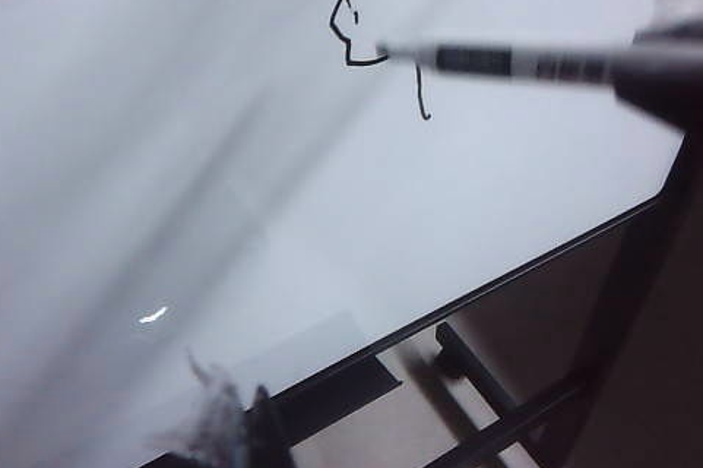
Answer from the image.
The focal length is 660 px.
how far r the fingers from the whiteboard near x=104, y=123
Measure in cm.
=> 19.9
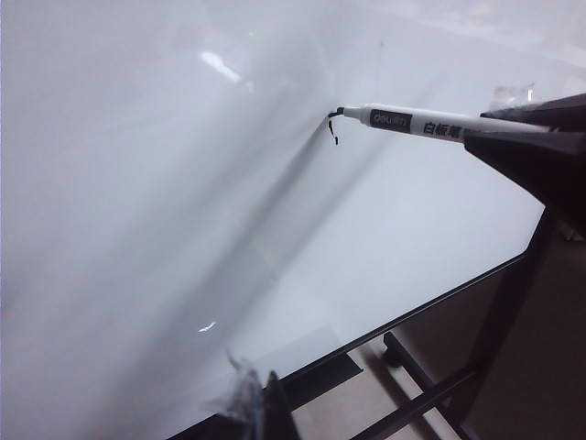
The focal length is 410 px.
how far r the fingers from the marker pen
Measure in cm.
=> 18.8
